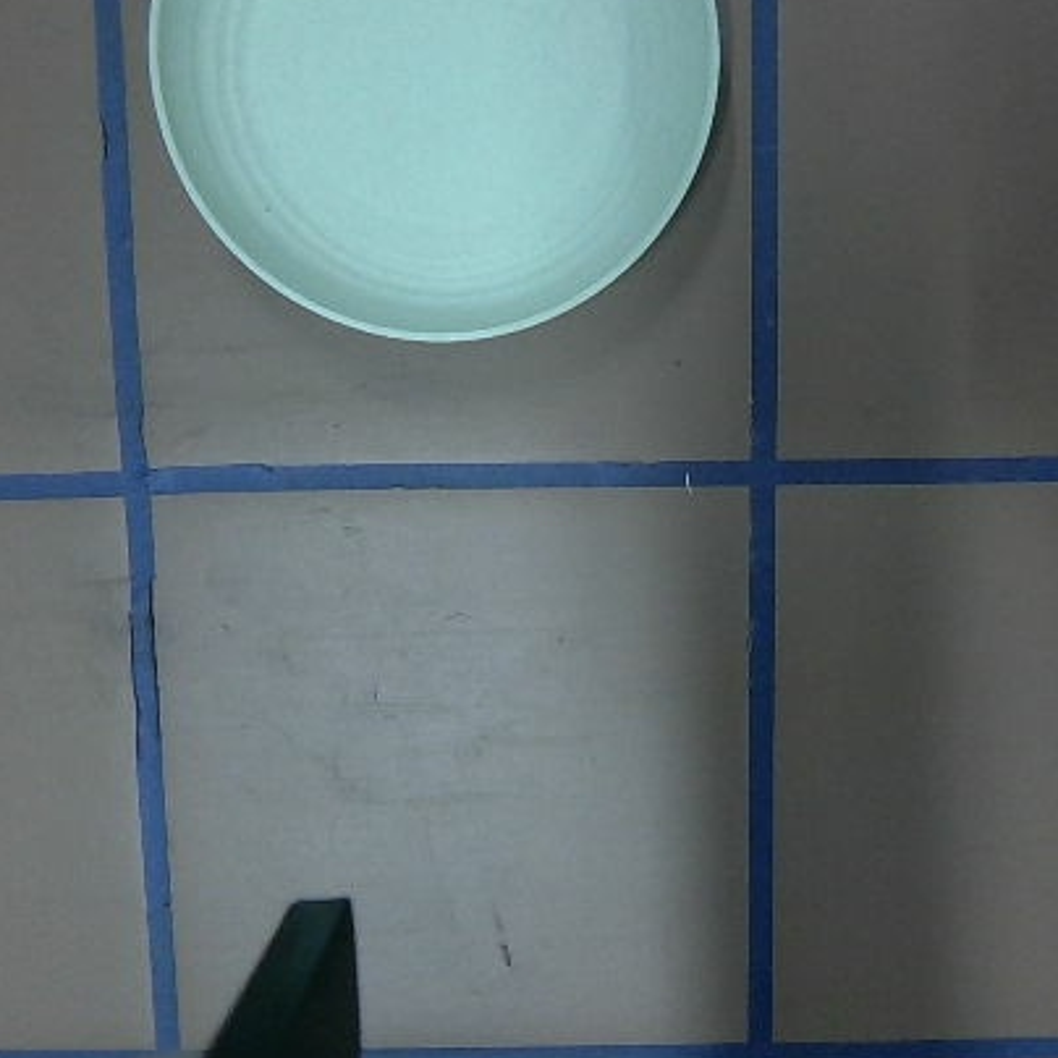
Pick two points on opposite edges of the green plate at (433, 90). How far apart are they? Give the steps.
Physical span ≈ 19.9 cm
Edge pixels: (153, 99), (716, 99)
Span in pixels = 716 - 153 = 563 px
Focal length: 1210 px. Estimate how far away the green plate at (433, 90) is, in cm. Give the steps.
Distance = focal length · physical span / span in pixels = 1210 · 19.9 / 563 = 42.8 cm
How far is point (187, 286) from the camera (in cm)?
45.8
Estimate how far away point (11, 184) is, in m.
0.45
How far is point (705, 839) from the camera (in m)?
0.48
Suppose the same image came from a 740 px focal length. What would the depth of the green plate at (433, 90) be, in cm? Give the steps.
Distance = focal length · physical span / span in pixels = 740 · 19.9 / 563 = 26.2 cm
